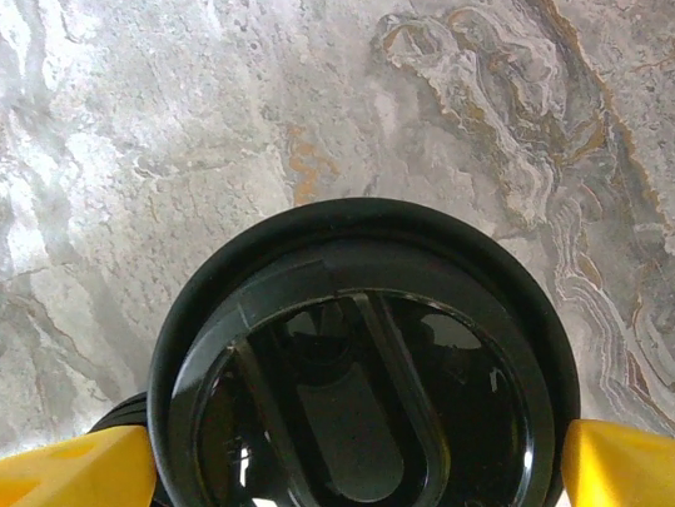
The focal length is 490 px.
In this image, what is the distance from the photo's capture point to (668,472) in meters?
0.067

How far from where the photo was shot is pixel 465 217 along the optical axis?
0.661ft

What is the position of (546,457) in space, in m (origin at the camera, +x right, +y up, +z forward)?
(0.037, -0.037, 0.085)

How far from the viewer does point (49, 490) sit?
0.068 meters

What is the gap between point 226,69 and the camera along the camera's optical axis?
8.03 inches

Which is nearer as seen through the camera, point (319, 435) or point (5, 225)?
point (319, 435)

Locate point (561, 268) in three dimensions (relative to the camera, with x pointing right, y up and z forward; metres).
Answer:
(0.094, -0.006, 0.200)

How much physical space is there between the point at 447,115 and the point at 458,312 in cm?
13.6

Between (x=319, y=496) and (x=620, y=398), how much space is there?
0.560 ft

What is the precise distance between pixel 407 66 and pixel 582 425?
15.6 centimetres

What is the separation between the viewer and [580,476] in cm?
8.5

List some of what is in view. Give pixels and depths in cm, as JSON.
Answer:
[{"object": "takeout coffee", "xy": [365, 399], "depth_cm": 8.5}, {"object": "marbled table", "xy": [203, 112], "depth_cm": 20.6}]

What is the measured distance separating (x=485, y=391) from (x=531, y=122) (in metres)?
0.146

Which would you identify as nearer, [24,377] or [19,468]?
[19,468]

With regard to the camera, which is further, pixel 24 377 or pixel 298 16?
pixel 24 377

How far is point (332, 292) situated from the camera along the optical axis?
81 millimetres

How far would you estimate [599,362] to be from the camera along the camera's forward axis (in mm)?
203

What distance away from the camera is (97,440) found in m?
0.084
